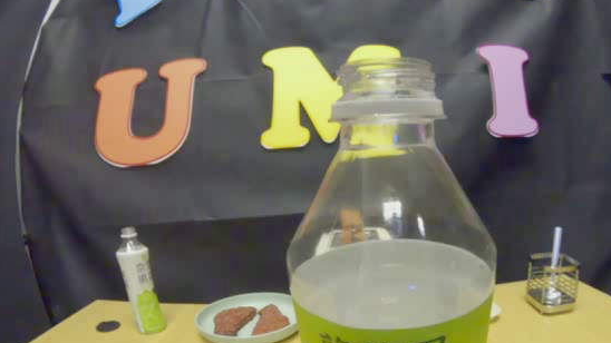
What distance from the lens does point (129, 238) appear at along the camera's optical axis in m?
0.56

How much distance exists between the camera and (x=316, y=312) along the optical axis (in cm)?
8.7

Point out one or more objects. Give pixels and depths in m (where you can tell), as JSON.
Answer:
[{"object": "pale plate", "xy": [245, 320], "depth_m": 0.571}, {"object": "clear uncapped bottle", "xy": [390, 261]}, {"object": "small clear container", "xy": [552, 283]}]

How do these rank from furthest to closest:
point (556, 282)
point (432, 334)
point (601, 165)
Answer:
1. point (601, 165)
2. point (556, 282)
3. point (432, 334)

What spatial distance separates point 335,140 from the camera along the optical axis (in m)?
0.81

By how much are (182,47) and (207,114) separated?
0.24 metres

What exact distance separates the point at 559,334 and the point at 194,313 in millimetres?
673

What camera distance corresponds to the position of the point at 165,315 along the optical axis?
65.0 centimetres

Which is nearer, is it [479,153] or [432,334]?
[432,334]

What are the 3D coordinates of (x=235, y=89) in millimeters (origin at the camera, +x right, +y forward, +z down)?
(-176, 840, -227)

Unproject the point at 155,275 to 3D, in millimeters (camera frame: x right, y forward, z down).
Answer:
(-377, 779, 262)

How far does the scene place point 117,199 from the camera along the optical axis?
790mm

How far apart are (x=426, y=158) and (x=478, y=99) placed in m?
0.81

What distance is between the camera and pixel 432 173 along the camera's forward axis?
9.5 centimetres

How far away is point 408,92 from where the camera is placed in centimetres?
9.6

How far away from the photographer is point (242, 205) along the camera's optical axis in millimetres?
789

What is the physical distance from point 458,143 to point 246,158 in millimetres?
489

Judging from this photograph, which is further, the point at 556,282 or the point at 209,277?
the point at 209,277
